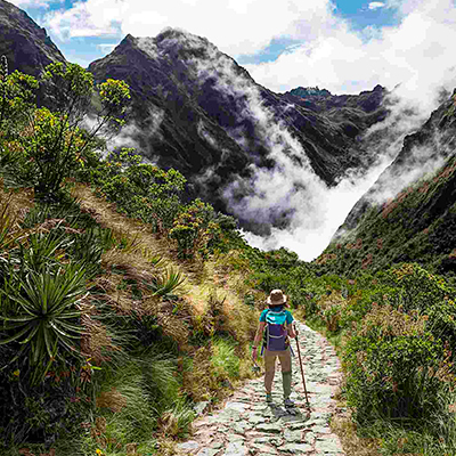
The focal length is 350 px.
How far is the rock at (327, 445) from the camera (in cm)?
434.8
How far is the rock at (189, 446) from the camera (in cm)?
424.0
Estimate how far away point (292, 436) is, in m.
4.676
